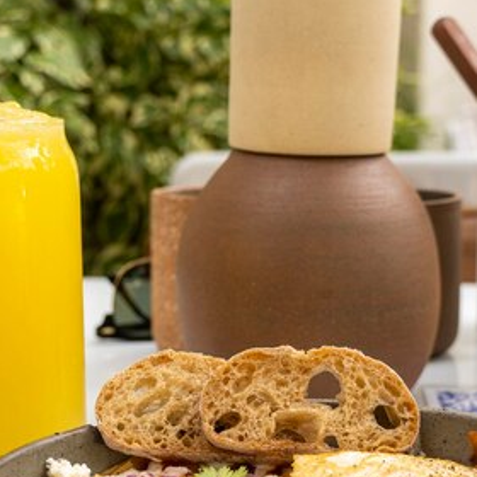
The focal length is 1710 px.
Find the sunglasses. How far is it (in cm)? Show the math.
Pixel: (130, 304)
Edge pixels: (121, 338), (140, 258)
Size in the image = √((140 − 121)² + (338 − 258)²) = 82 px
Actual size ≈ 4.4 cm
Distance from the camera = focal length × actual size ÷ size in the image = 1710 × 4.4 ÷ 82 = 91.8 cm
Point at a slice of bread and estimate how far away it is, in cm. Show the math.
Pixel: (295, 411)
Edge pixels: (201, 401), (416, 406)
Size in the image = √((416 − 201)² + (406 − 401)²) = 215 px
Actual size ≈ 7.8 cm
Distance from the camera = focal length × actual size ÷ size in the image = 1710 × 7.8 ÷ 215 = 62.0 cm
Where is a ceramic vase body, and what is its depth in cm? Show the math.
Pixel: (310, 259)
Edge pixels: (181, 242), (436, 276)
Size in the image = √((436 − 181)² + (276 − 242)²) = 257 px
Actual size ≈ 10.7 cm
Distance from the camera = focal length × actual size ÷ size in the image = 1710 × 10.7 ÷ 257 = 71.2 cm
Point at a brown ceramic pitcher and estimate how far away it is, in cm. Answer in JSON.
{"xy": [310, 167], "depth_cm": 70.9}
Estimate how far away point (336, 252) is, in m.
0.70
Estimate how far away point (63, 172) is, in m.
0.65
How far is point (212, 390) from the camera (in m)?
0.62
